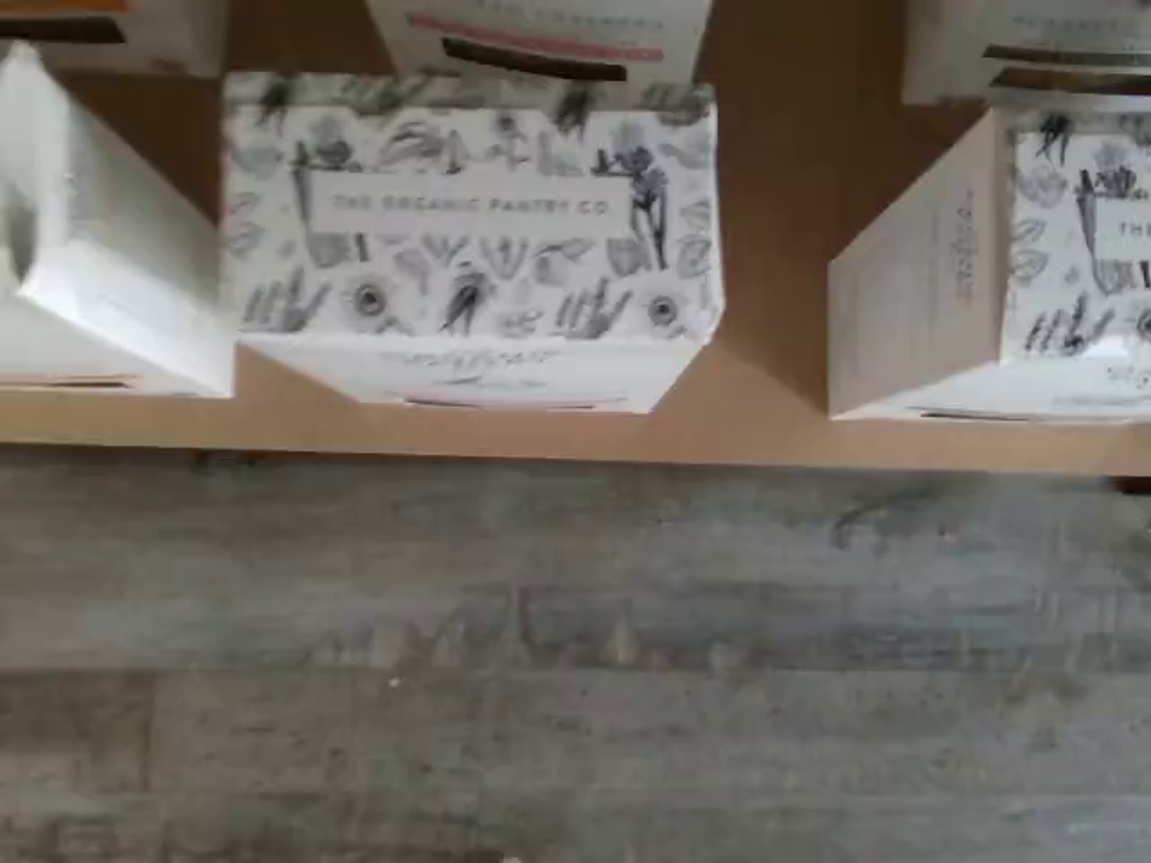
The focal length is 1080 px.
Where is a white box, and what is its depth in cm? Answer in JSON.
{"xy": [477, 243], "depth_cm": 26.1}
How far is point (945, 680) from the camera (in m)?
0.508
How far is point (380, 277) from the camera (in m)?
0.261
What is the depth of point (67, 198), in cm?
27.8
